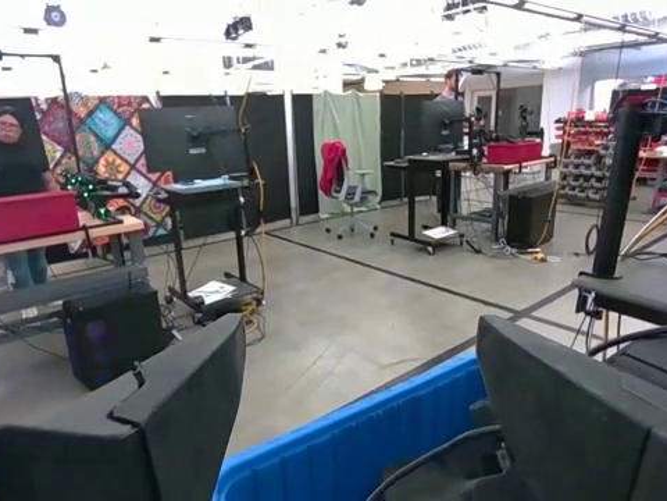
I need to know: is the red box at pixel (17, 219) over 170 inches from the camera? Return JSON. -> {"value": false}
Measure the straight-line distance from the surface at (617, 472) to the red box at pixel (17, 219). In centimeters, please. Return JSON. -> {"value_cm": 279.6}
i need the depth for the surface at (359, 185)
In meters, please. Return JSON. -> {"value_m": 5.273}
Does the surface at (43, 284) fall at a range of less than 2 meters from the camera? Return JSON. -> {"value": false}
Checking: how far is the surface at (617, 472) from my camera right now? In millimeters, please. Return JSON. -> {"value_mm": 64}
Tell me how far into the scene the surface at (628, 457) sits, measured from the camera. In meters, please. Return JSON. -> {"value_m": 0.062}
